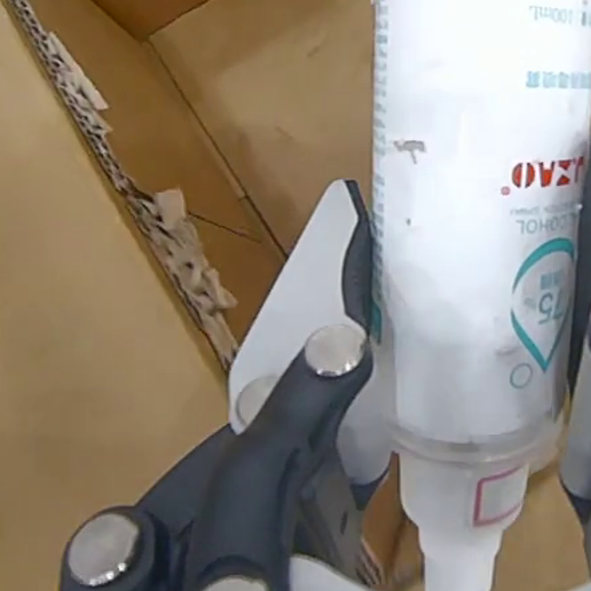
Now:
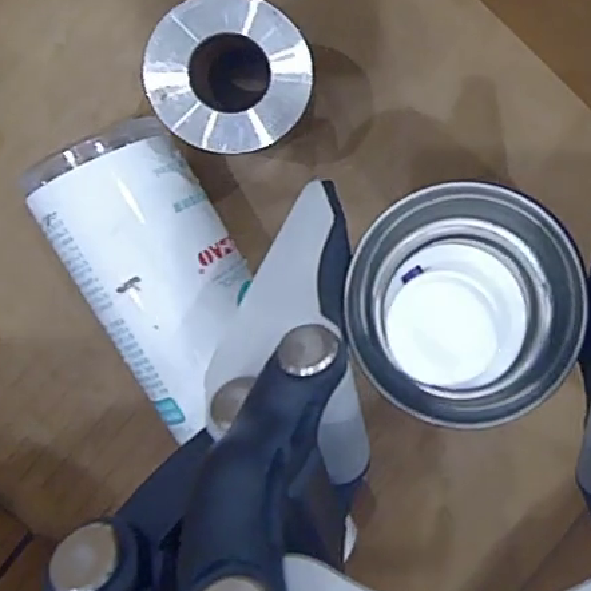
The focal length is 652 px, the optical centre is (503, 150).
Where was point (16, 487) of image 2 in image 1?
[265, 212]
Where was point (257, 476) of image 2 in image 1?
on the gripper
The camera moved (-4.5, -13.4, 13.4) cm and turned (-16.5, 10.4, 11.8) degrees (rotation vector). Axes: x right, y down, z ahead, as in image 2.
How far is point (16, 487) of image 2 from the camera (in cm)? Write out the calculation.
In image 1: (265, 212)
Lens distortion: too large to triangulate
Estimated depth ≈ 19.4 cm
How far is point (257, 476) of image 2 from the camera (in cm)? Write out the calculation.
In image 1: it moves with the camera, so can't triangulate
Estimated depth ≈ 7.2 cm
